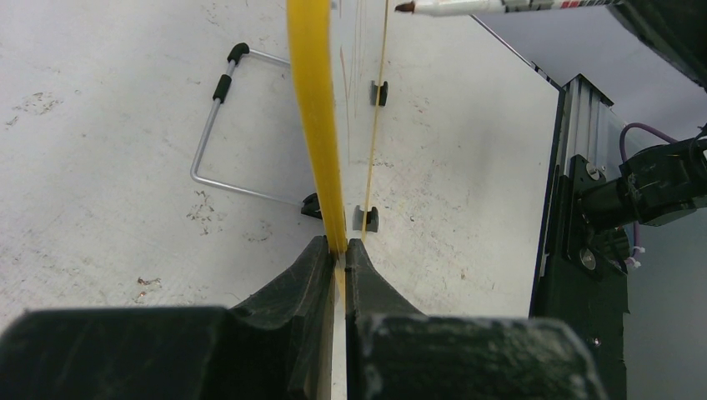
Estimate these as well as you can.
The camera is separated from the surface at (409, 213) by 383mm.
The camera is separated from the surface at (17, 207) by 240mm.
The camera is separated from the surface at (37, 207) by 245mm.
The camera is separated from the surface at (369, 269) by 104mm.
